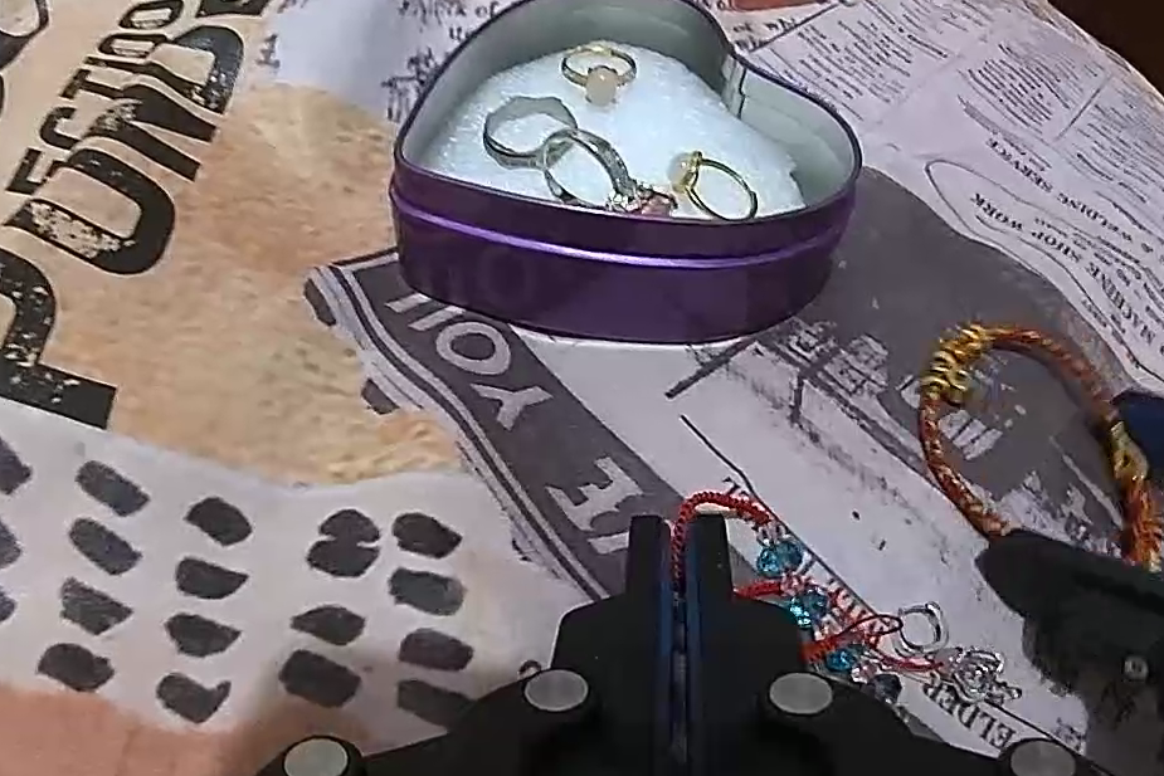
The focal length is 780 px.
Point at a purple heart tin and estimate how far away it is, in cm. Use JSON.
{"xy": [535, 264], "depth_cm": 15.0}
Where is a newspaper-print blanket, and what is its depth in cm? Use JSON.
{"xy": [95, 474], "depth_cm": 9.3}
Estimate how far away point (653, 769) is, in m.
0.072
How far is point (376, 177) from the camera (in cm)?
17.9
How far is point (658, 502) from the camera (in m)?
0.138
